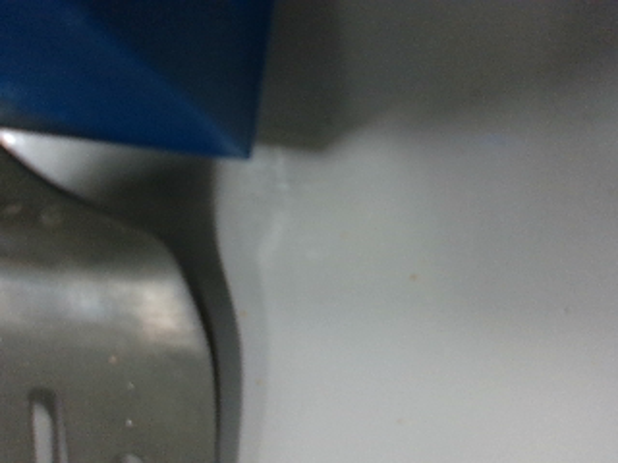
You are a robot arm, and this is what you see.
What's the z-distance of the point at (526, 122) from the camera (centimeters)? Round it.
22
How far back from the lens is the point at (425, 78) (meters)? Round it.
0.23
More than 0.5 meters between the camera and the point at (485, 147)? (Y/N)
N.
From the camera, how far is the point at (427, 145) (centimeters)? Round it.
23
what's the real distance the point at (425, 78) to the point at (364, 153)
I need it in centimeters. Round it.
4
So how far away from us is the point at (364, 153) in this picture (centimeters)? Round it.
24
